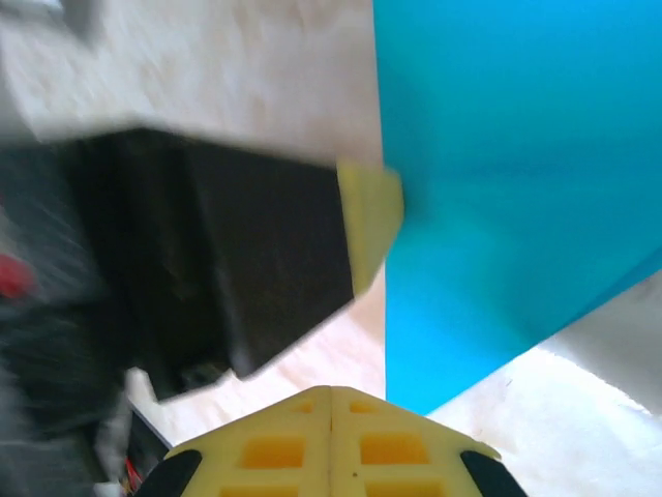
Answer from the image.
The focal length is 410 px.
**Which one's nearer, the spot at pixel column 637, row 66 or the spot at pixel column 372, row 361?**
spot at pixel column 637, row 66

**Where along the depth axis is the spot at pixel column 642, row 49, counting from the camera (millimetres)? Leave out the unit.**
87

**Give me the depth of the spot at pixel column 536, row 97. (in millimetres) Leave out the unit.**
102

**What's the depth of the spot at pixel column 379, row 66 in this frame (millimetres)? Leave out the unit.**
131

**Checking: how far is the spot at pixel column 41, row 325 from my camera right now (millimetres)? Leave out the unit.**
62

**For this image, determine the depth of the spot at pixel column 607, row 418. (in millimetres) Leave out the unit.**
102

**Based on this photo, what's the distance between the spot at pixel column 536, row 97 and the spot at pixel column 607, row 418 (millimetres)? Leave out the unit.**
83

